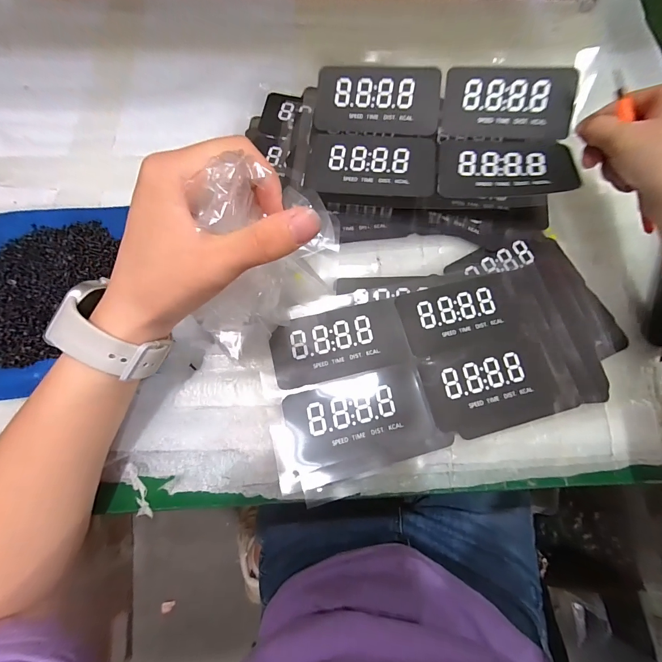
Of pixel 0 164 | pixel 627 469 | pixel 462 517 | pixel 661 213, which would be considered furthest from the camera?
pixel 462 517

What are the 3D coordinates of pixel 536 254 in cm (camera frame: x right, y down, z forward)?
(19.7, -7.4, 32.6)

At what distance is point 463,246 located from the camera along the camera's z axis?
1.067ft

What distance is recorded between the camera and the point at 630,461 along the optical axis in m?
0.278

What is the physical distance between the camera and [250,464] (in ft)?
0.860

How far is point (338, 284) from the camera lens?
0.310 meters

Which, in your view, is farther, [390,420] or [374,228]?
[374,228]

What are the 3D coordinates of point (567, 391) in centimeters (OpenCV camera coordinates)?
(19.8, 5.1, 28.5)

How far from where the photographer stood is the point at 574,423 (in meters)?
0.283

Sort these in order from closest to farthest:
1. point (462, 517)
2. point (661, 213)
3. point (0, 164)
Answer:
1. point (661, 213)
2. point (0, 164)
3. point (462, 517)

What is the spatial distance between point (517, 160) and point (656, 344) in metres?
0.200

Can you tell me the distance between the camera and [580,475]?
10.78 inches

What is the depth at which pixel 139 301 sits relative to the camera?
16.9cm

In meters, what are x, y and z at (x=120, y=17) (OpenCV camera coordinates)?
(-0.244, -0.363, 0.395)

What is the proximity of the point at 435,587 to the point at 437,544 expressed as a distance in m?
0.090

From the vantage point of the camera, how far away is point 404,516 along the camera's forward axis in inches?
18.56

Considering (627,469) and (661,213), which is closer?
(661,213)

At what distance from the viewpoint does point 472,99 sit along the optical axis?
0.304m

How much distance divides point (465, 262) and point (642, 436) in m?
0.206

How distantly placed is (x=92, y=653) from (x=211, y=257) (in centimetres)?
105.4

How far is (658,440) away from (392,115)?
361mm

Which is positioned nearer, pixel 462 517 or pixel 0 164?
pixel 0 164

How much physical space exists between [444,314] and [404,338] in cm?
4.4
